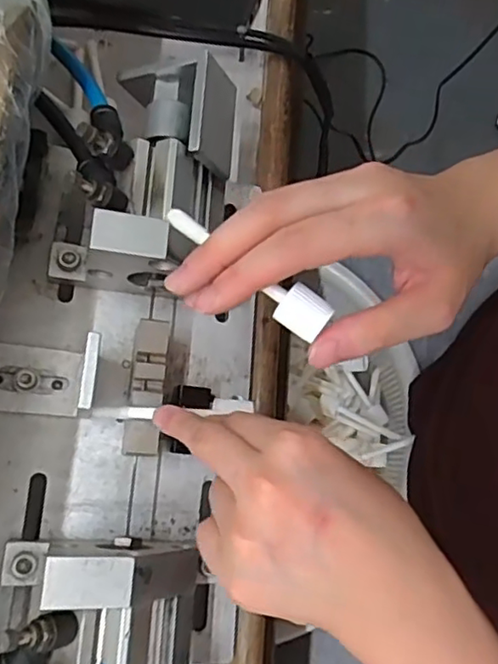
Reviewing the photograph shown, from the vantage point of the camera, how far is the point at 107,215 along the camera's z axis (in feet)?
0.962

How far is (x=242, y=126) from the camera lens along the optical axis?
0.428 m

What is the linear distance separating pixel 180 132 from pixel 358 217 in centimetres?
15.0

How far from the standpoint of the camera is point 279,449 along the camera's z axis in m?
0.237

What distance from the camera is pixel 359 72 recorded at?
4.375ft

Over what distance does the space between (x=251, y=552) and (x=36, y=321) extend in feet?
0.607

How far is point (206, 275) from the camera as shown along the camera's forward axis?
248mm

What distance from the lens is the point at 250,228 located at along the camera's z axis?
9.38 inches

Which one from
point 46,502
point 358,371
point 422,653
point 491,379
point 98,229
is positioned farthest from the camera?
point 358,371

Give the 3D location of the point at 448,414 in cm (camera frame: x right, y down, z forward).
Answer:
(13.1, 5.4, 39.3)

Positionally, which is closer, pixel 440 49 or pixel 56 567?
pixel 56 567

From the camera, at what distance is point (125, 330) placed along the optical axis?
0.354m

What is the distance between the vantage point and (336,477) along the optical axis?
0.238 meters

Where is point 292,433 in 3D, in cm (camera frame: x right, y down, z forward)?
(1.8, 4.0, 24.1)

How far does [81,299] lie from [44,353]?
37mm

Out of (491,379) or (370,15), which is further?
(370,15)

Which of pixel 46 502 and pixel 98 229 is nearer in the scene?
pixel 98 229

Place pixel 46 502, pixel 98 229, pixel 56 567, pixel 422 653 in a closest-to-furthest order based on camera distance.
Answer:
pixel 422 653 < pixel 56 567 < pixel 98 229 < pixel 46 502

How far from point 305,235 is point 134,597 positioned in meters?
0.170

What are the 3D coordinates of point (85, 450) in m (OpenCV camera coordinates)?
(-0.088, 0.063, 0.334)

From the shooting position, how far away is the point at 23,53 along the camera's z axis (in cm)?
27.0

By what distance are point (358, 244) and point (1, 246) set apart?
0.498 ft

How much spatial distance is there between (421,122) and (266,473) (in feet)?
4.579
